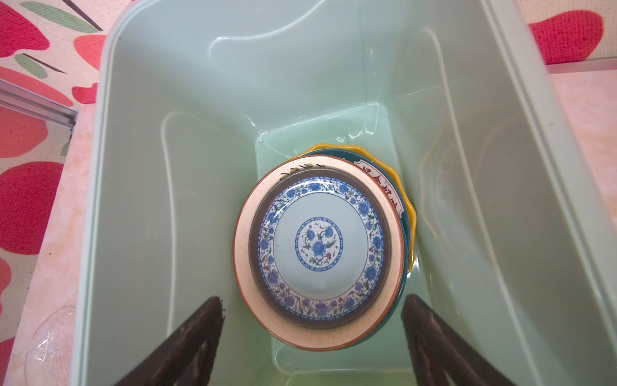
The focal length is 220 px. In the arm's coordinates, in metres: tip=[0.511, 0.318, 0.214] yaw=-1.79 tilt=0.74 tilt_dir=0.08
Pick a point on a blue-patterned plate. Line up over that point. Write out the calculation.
Blue-patterned plate: pixel (319, 249)
Where the gripper would land: (345, 267)
Gap right in the picture ≈ -0.027 m
Gap up in the picture ≈ 0.017 m
Picture right, in the arm's axes = (cos(yaw), sin(yaw)) = (cos(-1.79), sin(-1.79)) = (-0.217, -0.976)
Picture up, in the arm's axes = (-sin(yaw), cos(yaw)) = (0.976, -0.217)
Move = gap right * picture right + gap up * picture up = -0.027 * (-0.217, -0.976) + 0.017 * (0.976, -0.217) = (0.022, 0.023) m
New position = tip + move = (0.511, 0.318) + (0.022, 0.023) = (0.533, 0.341) m
Length of the move = sqrt(0.022^2 + 0.023^2) = 0.032 m
Lined up before the move (within 0.02 m)? 0.032 >= 0.02, so no
